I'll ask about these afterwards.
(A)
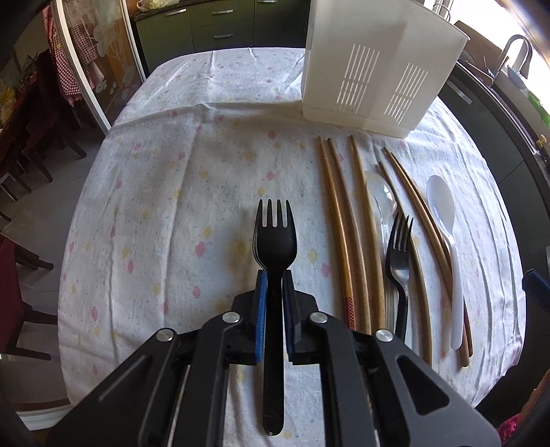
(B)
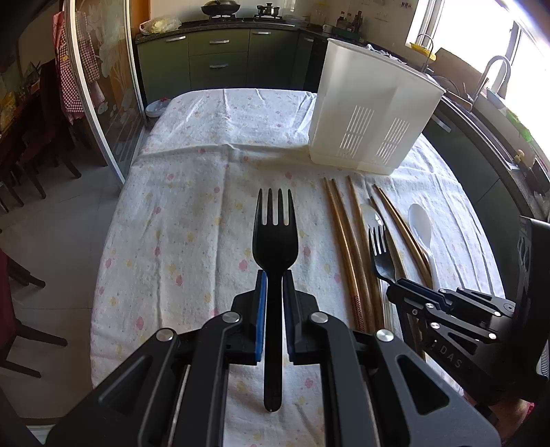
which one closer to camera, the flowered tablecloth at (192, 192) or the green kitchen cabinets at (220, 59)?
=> Between the green kitchen cabinets at (220, 59) and the flowered tablecloth at (192, 192), the nearer to the camera turns out to be the flowered tablecloth.
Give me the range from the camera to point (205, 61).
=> Point (205, 61) appears at a camera distance of 122.3 cm.
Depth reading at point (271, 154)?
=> Along the camera's viewing axis, point (271, 154) is 26.5 cm out.
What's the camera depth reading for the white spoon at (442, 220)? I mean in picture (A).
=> In camera coordinates, the white spoon at (442, 220) has a depth of 15.6 cm.
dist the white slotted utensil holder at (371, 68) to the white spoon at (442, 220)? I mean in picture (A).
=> As the crow flies, the white slotted utensil holder at (371, 68) to the white spoon at (442, 220) is 15.5 cm.
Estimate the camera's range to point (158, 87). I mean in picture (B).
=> Measured from the camera, point (158, 87) is 126.6 cm away.
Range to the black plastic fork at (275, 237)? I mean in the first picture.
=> Judging by eye, the black plastic fork at (275, 237) is 13.3 cm from the camera.
